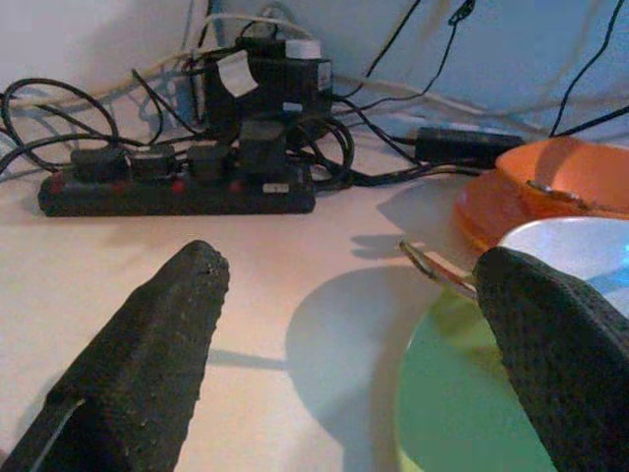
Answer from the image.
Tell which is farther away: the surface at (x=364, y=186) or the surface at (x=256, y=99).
Comparing how far the surface at (x=364, y=186) and the surface at (x=256, y=99) are from the camera, the farther is the surface at (x=256, y=99).

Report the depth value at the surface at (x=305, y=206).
Along the camera's viewing axis, the surface at (x=305, y=206) is 38.8 centimeters out.

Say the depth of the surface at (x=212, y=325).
The surface at (x=212, y=325) appears at a camera distance of 9.1 centimeters.

